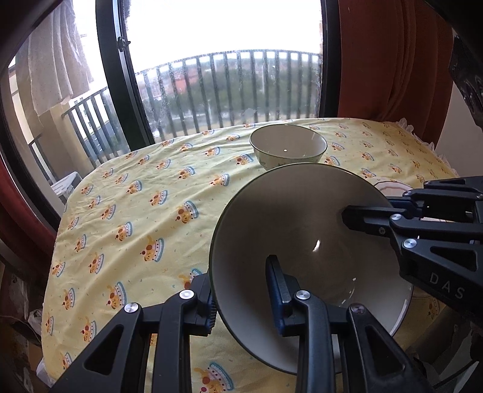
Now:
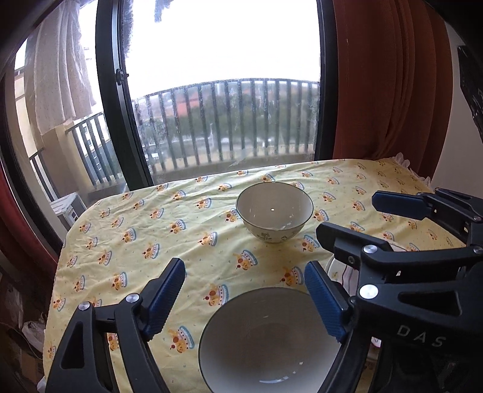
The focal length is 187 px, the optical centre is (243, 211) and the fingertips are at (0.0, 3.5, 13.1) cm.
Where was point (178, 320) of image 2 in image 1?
[191, 262]
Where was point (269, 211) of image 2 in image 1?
[282, 151]
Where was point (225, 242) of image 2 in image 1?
[237, 182]
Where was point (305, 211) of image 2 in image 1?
[319, 147]
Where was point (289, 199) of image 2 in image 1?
[302, 137]
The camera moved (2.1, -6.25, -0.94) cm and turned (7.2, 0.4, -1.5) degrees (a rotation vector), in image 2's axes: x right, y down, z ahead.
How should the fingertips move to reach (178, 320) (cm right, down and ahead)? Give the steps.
Match in image 1: (191, 262)
Lens distortion: too large to triangulate
Depth by eye ≈ 21.0 cm
Right of the camera ≈ -8.8 cm
Down from the camera ≈ 14.7 cm
From the fingertips = (right, down, depth) - fingertips = (-8.8, 14.7, 21.0) - (0.0, 3.5, 13.1) = (-8.8, 11.2, 7.9) cm
Between the fingers? no
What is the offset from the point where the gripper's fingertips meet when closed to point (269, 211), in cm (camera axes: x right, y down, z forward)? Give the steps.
Match in image 1: (282, 151)
Lens distortion: too large to triangulate
Depth by eye ≈ 32.4 cm
Right of the camera = (x - centre x) * depth / focal length = (269 - 243) * 32.4 / 187 = 4.5 cm
Down from the camera = (y - centre y) * depth / focal length = (211 - 211) * 32.4 / 187 = 0.0 cm
From the fingertips = (right, down, depth) - fingertips = (4.5, 0.0, 32.4) - (0.0, 3.5, 13.1) = (4.5, -3.5, 19.3) cm
Between the fingers? no
